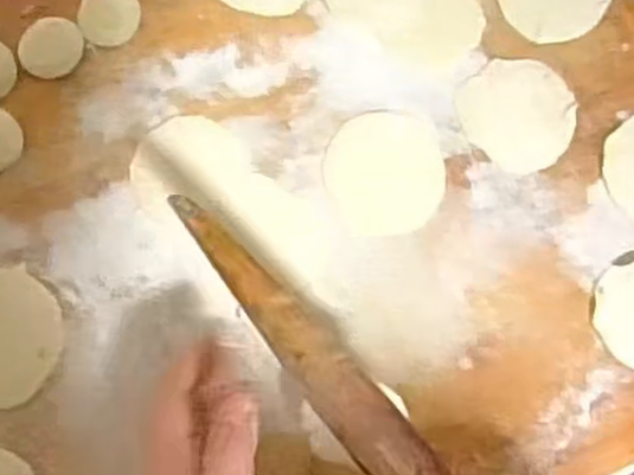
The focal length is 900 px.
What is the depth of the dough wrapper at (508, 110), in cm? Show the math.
Edges: (457, 115), (576, 115)
Physical span: about 6.7 cm
Apparent span = 576 - 457 = 119 px
Distance = focal length * physical span / apparent span = 900 * 6.7 / 119 = 50.7 cm
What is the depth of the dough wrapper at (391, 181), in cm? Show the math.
Edges: (321, 173), (446, 173)
Physical span: about 6.9 cm
Apparent span = 446 - 321 = 125 px
Distance = focal length * physical span / apparent span = 900 * 6.9 / 125 = 49.7 cm
